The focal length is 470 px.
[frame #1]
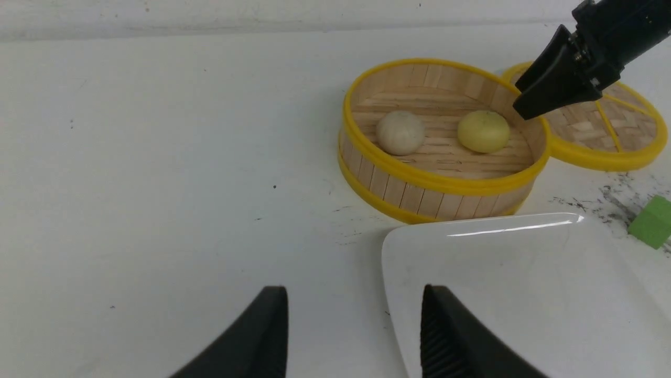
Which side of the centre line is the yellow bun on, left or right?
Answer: right
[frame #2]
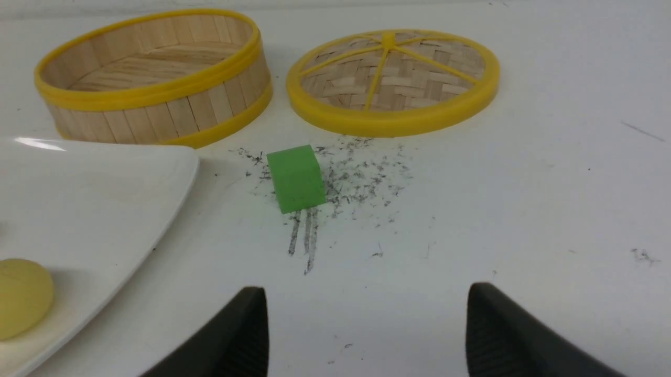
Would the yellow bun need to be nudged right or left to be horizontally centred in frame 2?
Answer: right
